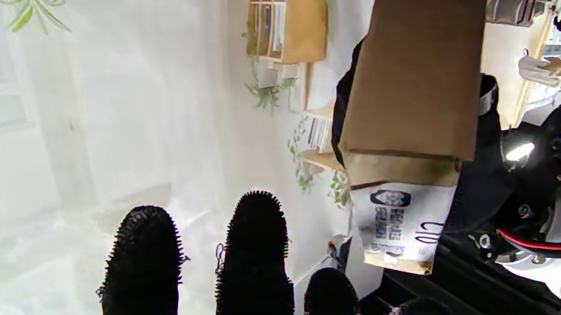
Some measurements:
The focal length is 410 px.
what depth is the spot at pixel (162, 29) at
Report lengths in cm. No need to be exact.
Maybe 70 cm.
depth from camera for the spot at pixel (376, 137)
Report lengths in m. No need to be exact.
Somewhere near 0.11 m.
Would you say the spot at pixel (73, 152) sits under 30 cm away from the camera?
no
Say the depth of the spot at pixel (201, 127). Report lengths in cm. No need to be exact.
The depth is 80 cm.
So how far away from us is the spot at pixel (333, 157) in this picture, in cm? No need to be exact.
133 cm or so.
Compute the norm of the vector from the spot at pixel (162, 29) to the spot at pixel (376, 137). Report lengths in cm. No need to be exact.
Best guess: 66 cm.
